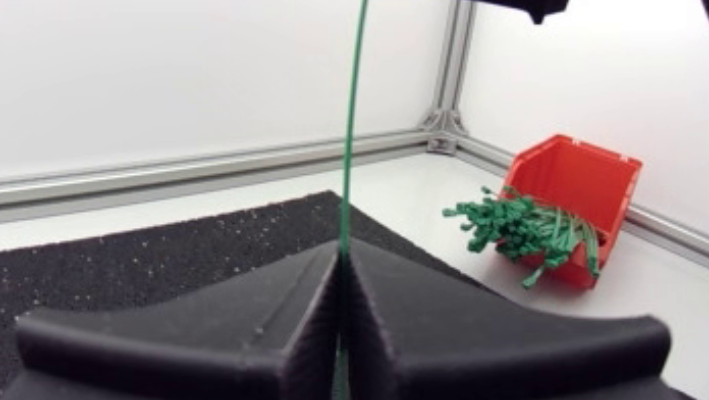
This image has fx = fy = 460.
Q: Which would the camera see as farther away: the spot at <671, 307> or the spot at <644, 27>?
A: The spot at <644, 27>.
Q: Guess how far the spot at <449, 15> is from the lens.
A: 32.6 inches.
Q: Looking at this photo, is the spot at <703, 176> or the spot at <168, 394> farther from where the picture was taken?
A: The spot at <703, 176>.
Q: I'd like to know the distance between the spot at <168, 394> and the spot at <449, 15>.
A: 35.2 inches.
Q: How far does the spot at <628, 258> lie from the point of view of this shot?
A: 22.6 inches.
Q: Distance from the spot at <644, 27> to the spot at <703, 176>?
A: 10.1 inches.
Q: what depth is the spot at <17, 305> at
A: 11.7 inches.
